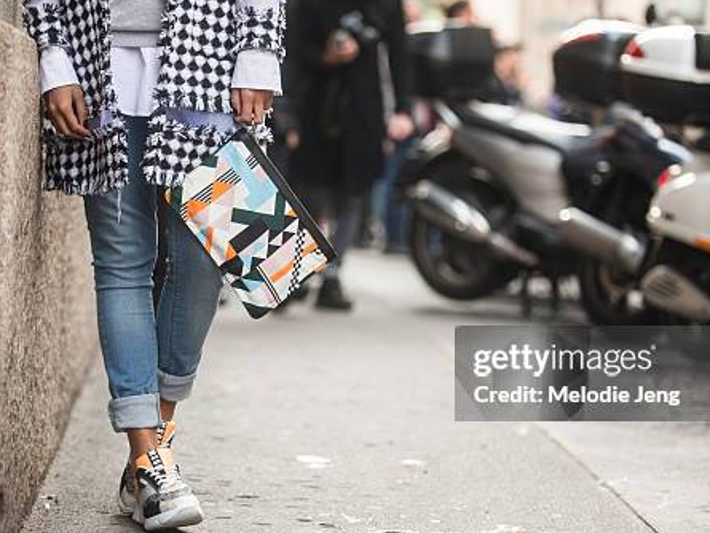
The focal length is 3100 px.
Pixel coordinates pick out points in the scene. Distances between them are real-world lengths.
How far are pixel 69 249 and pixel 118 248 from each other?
2453mm

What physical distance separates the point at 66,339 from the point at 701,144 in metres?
3.99

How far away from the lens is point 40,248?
24.5ft

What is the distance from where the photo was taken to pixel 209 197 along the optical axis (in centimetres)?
704

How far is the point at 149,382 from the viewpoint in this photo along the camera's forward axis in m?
7.27

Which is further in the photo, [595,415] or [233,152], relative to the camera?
[595,415]

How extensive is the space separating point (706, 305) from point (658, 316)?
3.45ft

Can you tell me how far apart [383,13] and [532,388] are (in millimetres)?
5468

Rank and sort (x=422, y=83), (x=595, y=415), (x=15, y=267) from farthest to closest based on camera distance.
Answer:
1. (x=422, y=83)
2. (x=595, y=415)
3. (x=15, y=267)

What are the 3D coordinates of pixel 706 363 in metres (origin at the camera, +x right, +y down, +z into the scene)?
(1.47, 0.41, 13.01)

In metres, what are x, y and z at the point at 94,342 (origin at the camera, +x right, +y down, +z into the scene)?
(-1.05, 0.30, 12.47)

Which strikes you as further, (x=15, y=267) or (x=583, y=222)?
(x=583, y=222)

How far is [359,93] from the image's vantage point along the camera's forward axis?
16.4 metres

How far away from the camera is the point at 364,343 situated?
13875mm

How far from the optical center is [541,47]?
58.3 metres

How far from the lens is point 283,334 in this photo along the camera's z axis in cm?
1416

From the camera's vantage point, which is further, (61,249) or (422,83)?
(422,83)

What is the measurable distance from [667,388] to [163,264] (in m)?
3.54

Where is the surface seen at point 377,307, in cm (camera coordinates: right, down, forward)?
(12, 22, 1693)

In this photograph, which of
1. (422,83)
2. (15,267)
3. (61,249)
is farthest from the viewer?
(422,83)

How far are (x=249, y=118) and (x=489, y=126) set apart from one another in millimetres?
9860

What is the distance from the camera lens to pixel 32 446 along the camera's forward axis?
750 centimetres

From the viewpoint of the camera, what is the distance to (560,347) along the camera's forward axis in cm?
1324
